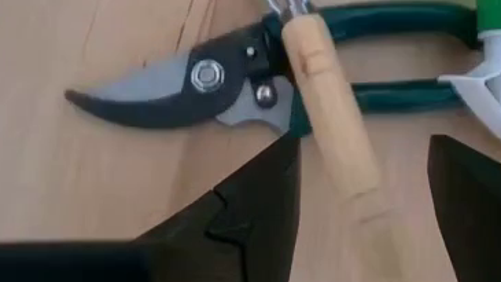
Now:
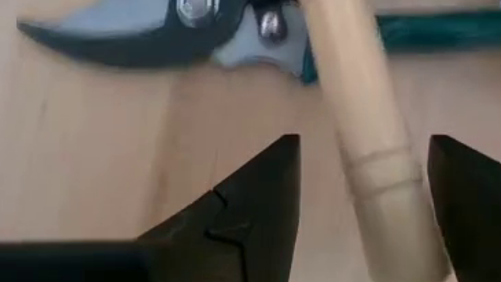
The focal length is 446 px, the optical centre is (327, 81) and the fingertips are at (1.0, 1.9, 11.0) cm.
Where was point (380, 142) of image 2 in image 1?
[363, 182]
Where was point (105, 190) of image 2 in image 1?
[128, 227]
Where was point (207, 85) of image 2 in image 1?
[212, 142]
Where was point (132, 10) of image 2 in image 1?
[155, 81]
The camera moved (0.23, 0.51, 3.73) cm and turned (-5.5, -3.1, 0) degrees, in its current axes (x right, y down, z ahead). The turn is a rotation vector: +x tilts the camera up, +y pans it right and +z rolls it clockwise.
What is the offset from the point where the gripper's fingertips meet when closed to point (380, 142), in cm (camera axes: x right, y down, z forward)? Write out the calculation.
Match in image 1: (363, 182)
Lens distortion: small
With the camera's turn undone = (363, 182) rotated by (5.5, 3.1, 0) degrees = (387, 138)
Disparity in x = 387 - 380 = 7 px, too small to triangulate
Estimated depth ≈ 9.5 cm
Right of the camera = (x - centre x) × depth / focal length = (380 - 327) × 9.5 / 446 = 1.1 cm
Down from the camera = (y - centre y) × depth / focal length = (142 - 81) × 9.5 / 446 = 1.3 cm
Offset = (right, down, depth) - fingertips = (1.1, 1.3, 9.5) - (1.0, 1.9, 11.0) = (0.1, -0.6, -1.5) cm
Would closing now pinch that exact spot? maybe
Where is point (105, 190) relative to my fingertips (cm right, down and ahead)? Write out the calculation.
Match in image 1: (128, 227)
Lens distortion: small
With the camera's turn undone = (128, 227) rotated by (5.5, 3.1, 0) degrees = (161, 178)
Disparity in x = 161 - 105 = 56 px
Pixels from centre = 161 - 327 = -166 px
Depth = (focal length × move right - pixels from centre × move ahead) / disparity = (446 × 0.23 - (-166) × 3.73) / 56 = (102.58 - (-619.18)) / 56 = 721.76 / 56 = 12.9 cm
Right of the camera = (x - centre x) × depth / focal length = (105 - 327) × 12.9 / 446 = -6.4 cm
Down from the camera = (y - centre y) × depth / focal length = (190 - 81) × 12.9 / 446 = 3.2 cm
Offset = (right, down, depth) - fingertips = (-6.4, 3.2, 12.9) - (1.0, 1.9, 11.0) = (-7.4, 1.3, 1.9) cm
Would closing now pinch that exact spot? no
